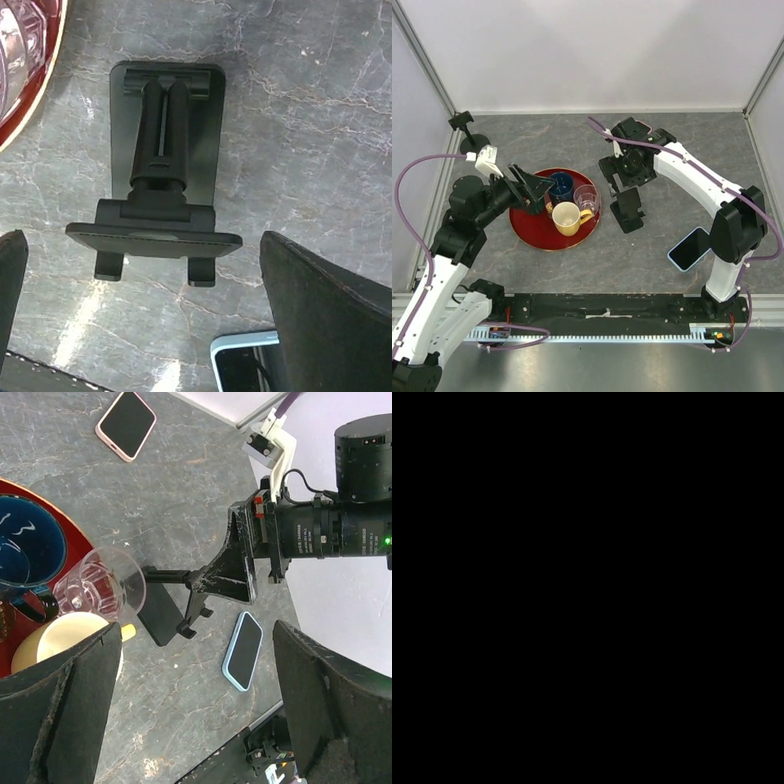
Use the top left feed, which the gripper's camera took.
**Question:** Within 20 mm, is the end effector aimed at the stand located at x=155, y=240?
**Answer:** Yes

